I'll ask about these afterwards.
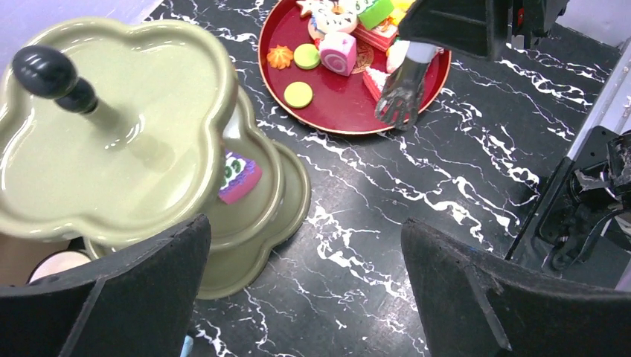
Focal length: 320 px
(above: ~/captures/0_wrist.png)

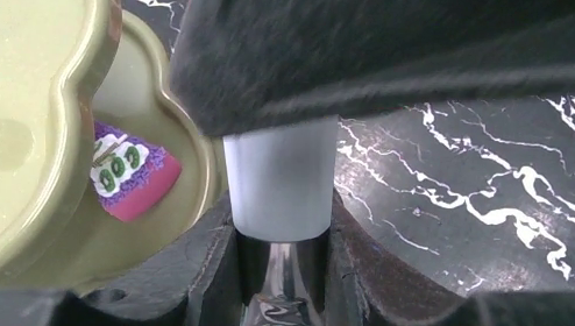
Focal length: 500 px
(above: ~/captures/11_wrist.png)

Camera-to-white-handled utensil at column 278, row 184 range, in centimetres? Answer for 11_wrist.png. It's about 9.9 cm away.
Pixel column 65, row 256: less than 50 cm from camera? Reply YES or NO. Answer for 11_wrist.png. YES
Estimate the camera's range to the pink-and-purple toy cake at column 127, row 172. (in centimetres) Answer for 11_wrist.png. Approximately 28.9 cm.
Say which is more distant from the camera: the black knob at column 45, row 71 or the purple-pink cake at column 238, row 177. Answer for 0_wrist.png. The farther one is the purple-pink cake.
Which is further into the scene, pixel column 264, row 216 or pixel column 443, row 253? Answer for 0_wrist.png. That's pixel column 264, row 216.
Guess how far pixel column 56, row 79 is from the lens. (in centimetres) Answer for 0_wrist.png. Somewhere near 17.7 cm.
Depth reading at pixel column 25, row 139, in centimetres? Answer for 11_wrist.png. The depth is 21.2 cm.
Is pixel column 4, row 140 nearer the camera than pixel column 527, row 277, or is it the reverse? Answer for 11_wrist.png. Pixel column 4, row 140 is closer to the camera.
